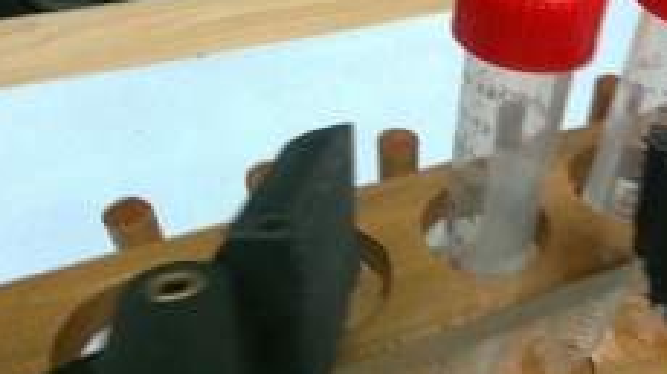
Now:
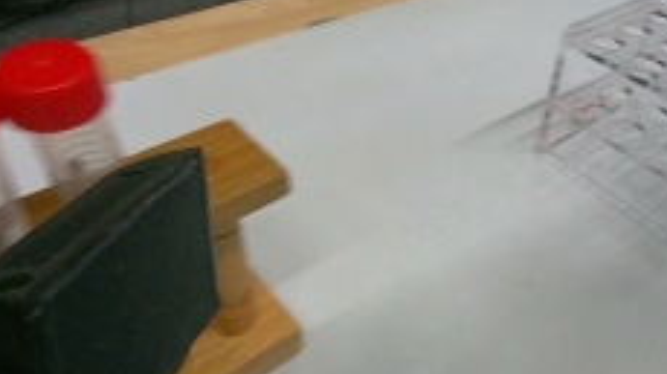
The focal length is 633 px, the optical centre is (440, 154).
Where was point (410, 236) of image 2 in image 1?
out of view
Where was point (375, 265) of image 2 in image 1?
out of view
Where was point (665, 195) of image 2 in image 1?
out of view
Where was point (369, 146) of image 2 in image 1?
out of view
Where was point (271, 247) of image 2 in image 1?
out of view
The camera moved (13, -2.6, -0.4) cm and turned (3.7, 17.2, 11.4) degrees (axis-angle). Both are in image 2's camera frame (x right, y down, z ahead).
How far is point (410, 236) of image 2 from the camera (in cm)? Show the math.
Same point in image 1: out of view, so can't triangulate
Estimated depth ≈ 28.6 cm
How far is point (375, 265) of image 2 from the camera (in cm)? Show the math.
Same point in image 1: out of view, so can't triangulate
Estimated depth ≈ 27.1 cm
